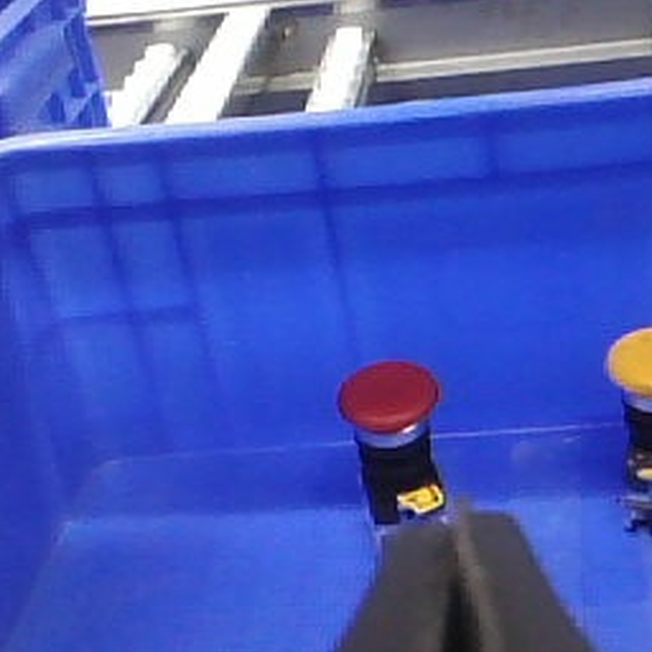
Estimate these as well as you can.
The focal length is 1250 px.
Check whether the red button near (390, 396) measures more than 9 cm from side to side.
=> nope
